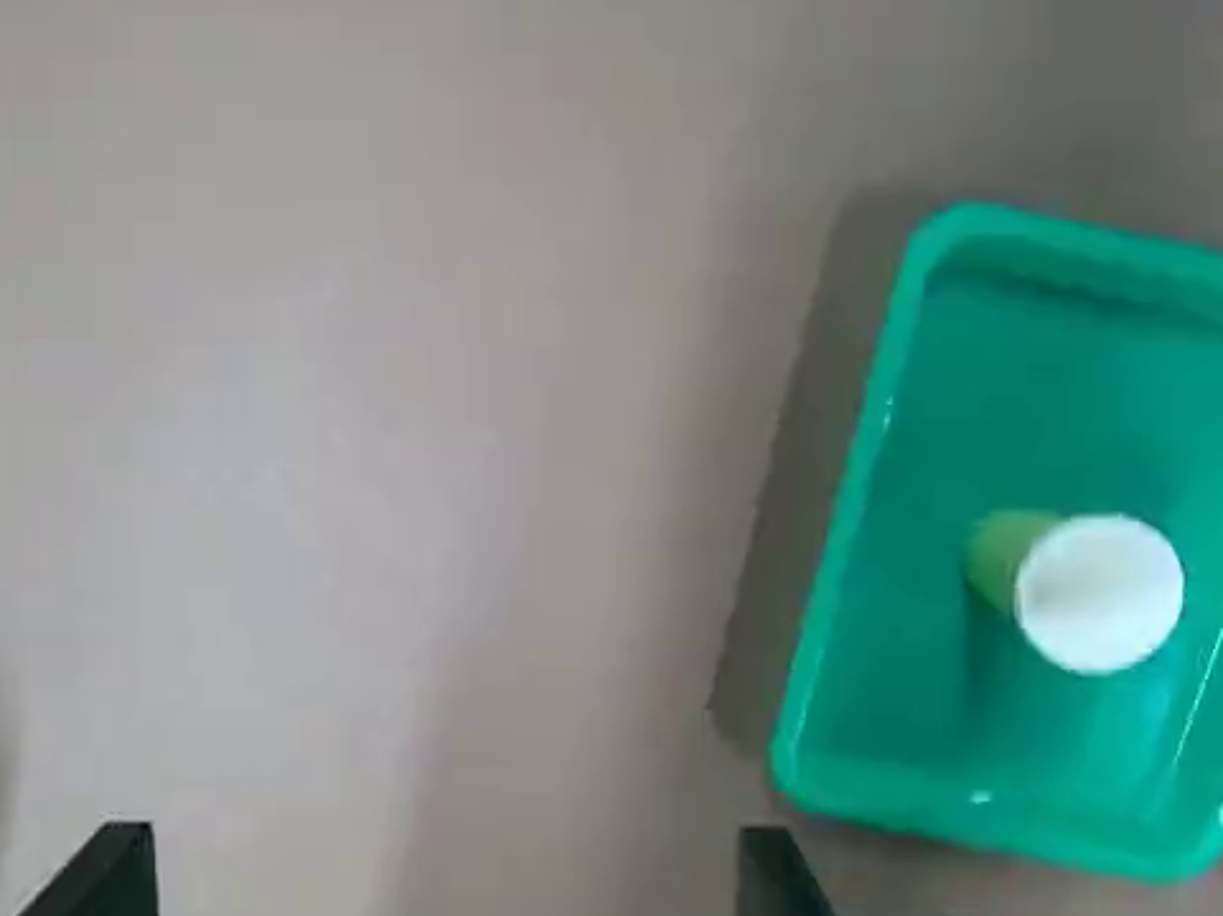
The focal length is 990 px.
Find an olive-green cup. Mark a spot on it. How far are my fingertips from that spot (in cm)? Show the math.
Where the fingertips would meet: at (453, 840), depth ≈ 15.6 cm
Olive-green cup: at (1084, 586), depth ≈ 45.2 cm
Forward = object depth − fingertip depth = 45.2 − 15.6 = 29.6 cm
Right of the fingertips ≈ 27.5 cm
Down from the fingertips ≈ -2.0 cm
Distance = √(forward² + right² + down²) = √(29.6² + 27.5² + (-2.0)²) = 40.5 cm
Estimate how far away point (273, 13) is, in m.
0.514
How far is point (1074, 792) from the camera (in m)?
0.566
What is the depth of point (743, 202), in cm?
52.1
